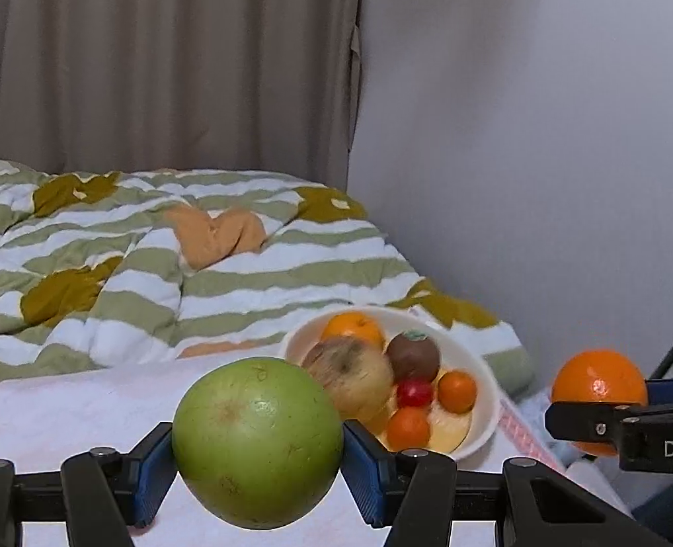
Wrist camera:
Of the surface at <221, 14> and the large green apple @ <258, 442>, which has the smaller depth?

the large green apple @ <258, 442>

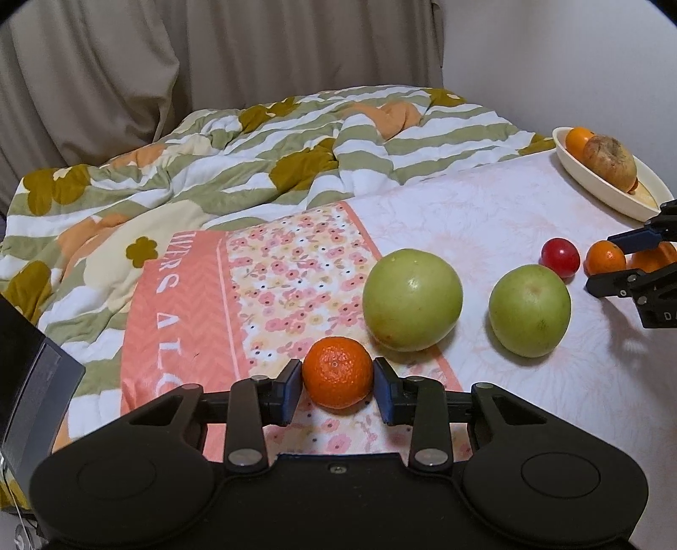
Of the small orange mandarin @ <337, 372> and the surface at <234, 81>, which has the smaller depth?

the small orange mandarin @ <337, 372>

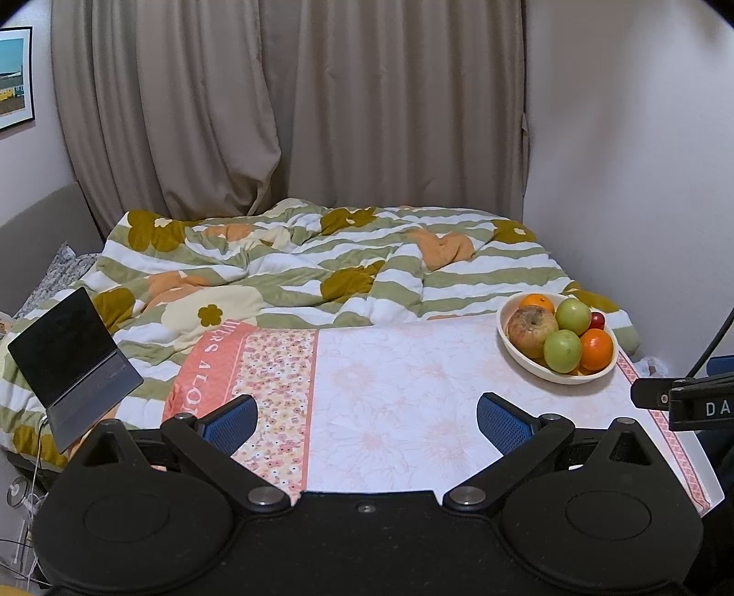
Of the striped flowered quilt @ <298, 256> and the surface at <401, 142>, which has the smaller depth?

the striped flowered quilt @ <298, 256>

